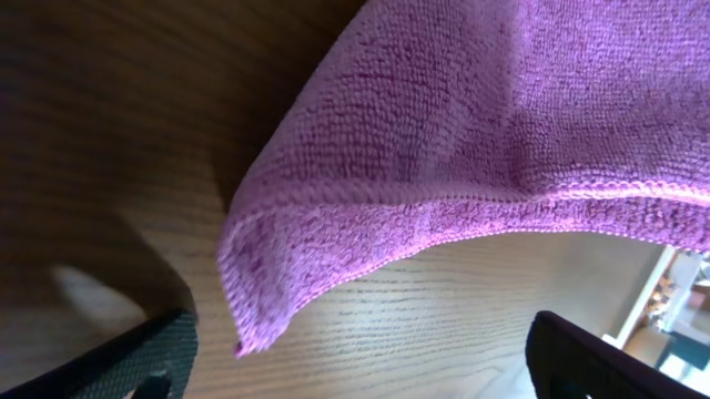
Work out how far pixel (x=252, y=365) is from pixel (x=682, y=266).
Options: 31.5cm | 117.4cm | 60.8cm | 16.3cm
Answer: 117.4cm
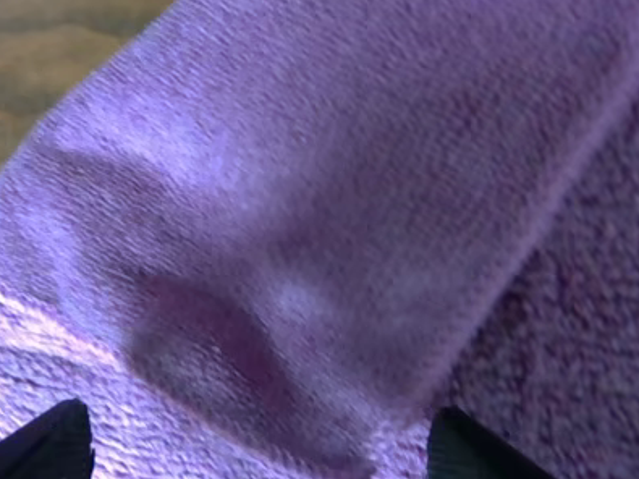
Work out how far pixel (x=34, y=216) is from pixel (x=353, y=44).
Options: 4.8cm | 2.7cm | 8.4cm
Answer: 8.4cm
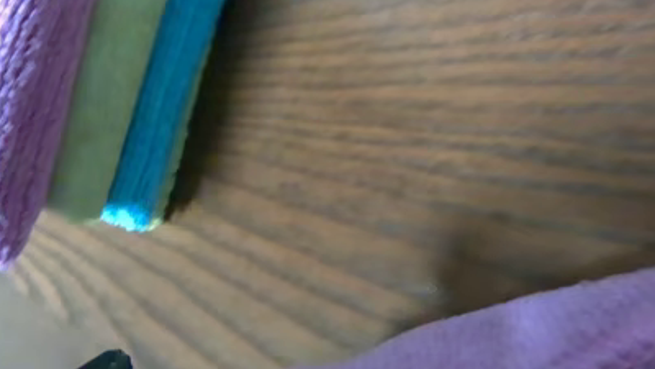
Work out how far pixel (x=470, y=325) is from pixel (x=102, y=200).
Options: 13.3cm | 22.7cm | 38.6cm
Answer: 13.3cm
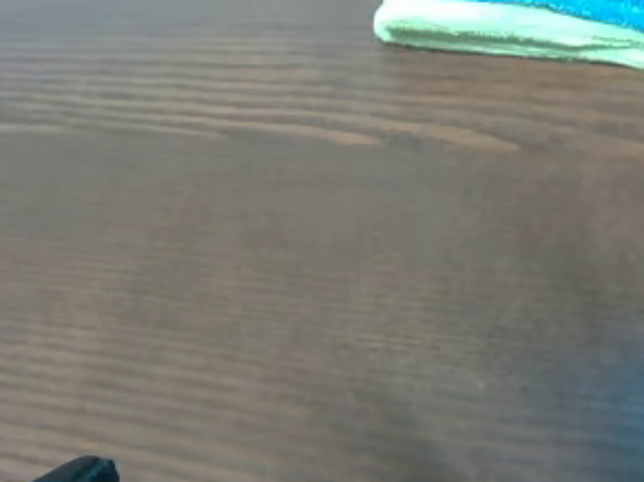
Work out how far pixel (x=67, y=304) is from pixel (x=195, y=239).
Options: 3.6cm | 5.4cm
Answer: 5.4cm
